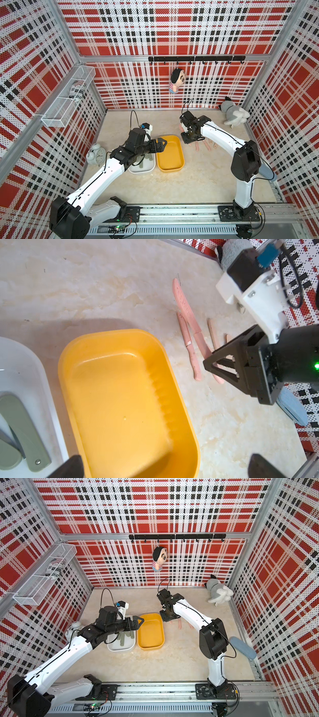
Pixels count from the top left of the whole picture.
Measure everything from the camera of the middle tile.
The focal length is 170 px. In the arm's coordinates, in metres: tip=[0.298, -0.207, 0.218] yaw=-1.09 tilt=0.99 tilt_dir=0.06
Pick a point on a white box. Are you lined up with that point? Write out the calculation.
White box: pixel (45, 379)
Spot straight below the gripper: (91, 451)
Error right in the image ≈ -0.074 m
Error up in the image ≈ 0.074 m
Image right, in the arm's axes = (cos(yaw), sin(yaw)) = (cos(-1.09), sin(-1.09)) = (0.462, -0.887)
Image up, in the arm's axes = (-sin(yaw), cos(yaw)) = (0.887, 0.462)
Move = error right × image right + error up × image up = -0.074 × (0.462, -0.887) + 0.074 × (0.887, 0.462) = (0.031, 0.100) m
Target = tip + move = (0.298, -0.207) + (0.031, 0.100) = (0.329, -0.107) m
Distance to move = √(0.031² + 0.100²) = 0.105 m
Lined up (within 0.02 m)? 0.105 ≥ 0.02, so no
